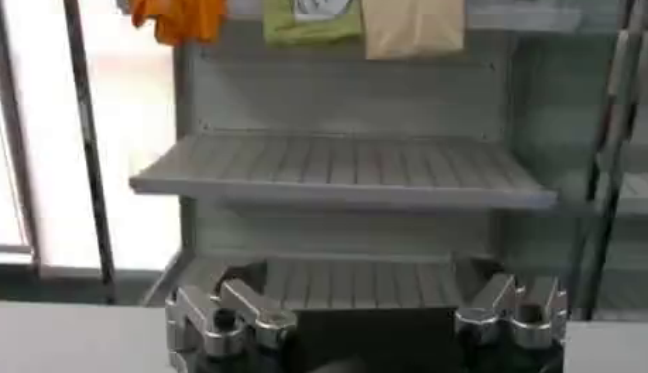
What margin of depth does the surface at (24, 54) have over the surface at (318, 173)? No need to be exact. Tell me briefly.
by 52 centimeters
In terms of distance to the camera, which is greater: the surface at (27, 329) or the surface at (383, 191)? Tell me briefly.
The surface at (383, 191) is the more distant one.
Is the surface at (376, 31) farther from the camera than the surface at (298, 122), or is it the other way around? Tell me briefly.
The surface at (298, 122) lies farther out.
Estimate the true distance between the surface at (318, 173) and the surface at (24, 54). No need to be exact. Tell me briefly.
I get 118 centimeters.
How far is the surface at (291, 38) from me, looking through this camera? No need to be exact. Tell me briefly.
88 centimeters from the camera.
